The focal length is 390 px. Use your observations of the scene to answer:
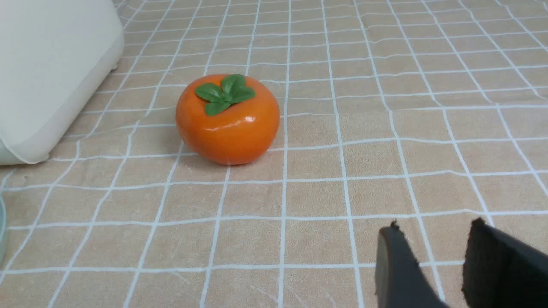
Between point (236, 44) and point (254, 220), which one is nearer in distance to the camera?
point (254, 220)

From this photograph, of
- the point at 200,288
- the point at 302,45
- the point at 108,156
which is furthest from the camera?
the point at 302,45

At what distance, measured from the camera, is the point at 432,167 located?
30.4 cm

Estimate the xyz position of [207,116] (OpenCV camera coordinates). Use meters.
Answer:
(-0.057, -0.034, 0.296)

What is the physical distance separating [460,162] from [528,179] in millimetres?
47

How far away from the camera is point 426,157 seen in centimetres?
31.2

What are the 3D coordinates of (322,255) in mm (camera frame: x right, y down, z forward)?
(26, 62, 254)

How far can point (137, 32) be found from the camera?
1.820 ft

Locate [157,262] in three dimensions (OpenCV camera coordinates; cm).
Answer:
(-8.4, 6.8, 26.2)

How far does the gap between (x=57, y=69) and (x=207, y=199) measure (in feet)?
0.599

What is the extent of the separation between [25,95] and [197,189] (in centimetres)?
15.3

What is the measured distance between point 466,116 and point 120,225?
0.301 meters

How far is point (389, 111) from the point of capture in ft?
1.185

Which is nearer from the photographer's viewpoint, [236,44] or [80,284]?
[80,284]

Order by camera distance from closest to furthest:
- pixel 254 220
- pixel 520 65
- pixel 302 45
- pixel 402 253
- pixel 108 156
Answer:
pixel 402 253
pixel 254 220
pixel 108 156
pixel 520 65
pixel 302 45

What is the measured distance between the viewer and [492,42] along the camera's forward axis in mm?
439

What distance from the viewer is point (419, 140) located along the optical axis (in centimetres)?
32.8

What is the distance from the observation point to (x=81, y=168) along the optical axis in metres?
0.341

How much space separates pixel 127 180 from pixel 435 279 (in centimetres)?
24.4

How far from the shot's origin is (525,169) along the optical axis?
293 millimetres

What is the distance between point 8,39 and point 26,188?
0.121m

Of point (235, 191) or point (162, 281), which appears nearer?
point (162, 281)

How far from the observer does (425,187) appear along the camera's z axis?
0.289 m
